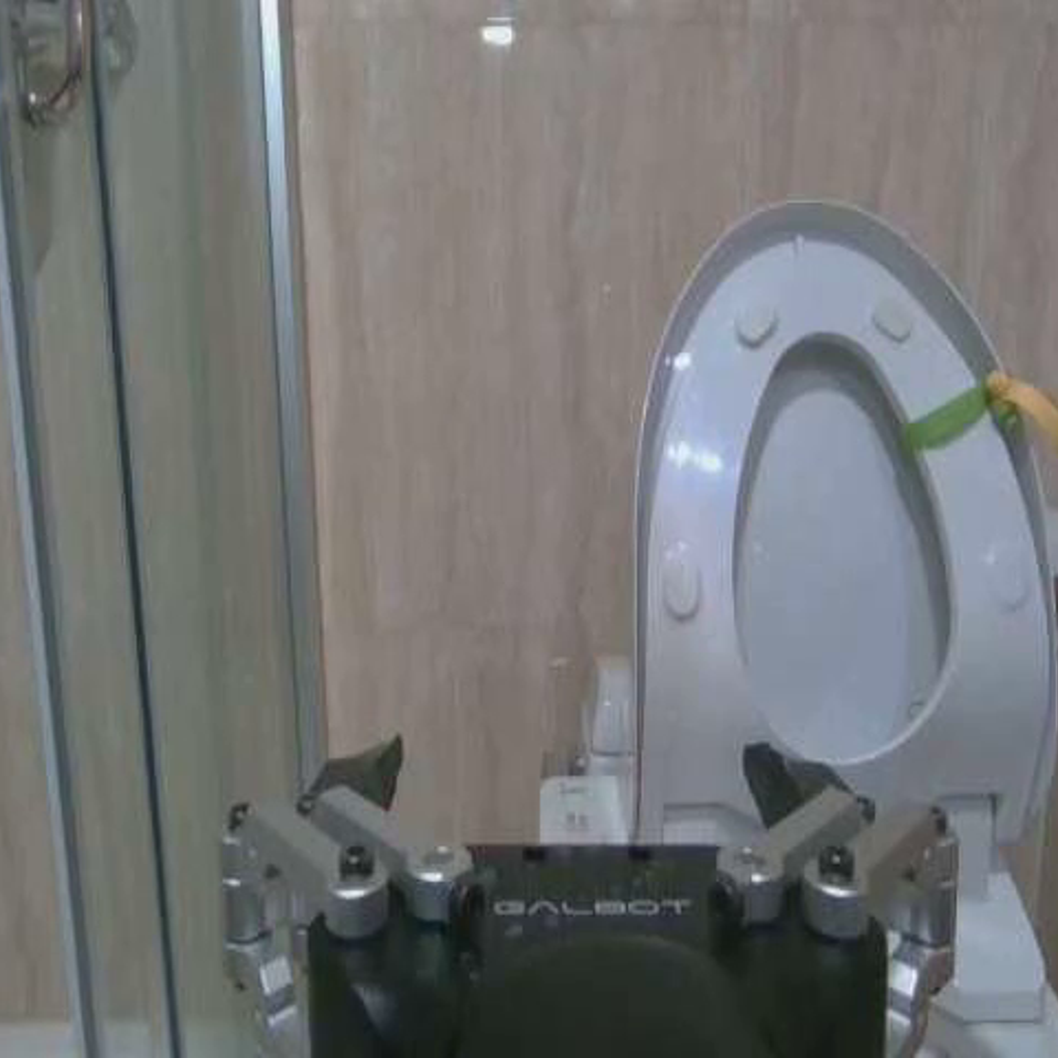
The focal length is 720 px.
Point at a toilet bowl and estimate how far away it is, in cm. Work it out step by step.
Pixel: (845, 607)
Edges: (635, 650), (1052, 620)
Span in the image = sqrt((1052 - 635)^2 + (650 - 620)^2) = 418 px
Real span: about 37.9 cm
Depth = focal length * real span / span in the image = 720 * 37.9 / 418 = 65.3 cm
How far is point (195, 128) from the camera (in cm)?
74.7
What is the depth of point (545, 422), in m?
0.994
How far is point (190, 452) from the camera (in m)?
0.760
